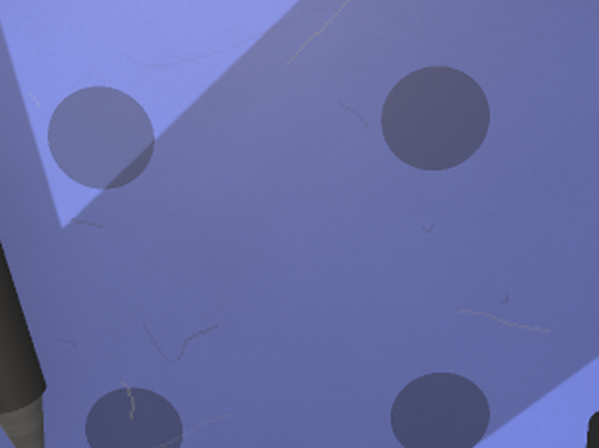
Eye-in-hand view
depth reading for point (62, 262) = 16.0 centimeters
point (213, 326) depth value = 16.5 centimeters
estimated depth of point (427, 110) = 15.3 centimeters
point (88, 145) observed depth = 15.3 centimeters
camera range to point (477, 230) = 16.0 centimeters
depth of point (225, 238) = 15.9 centimeters
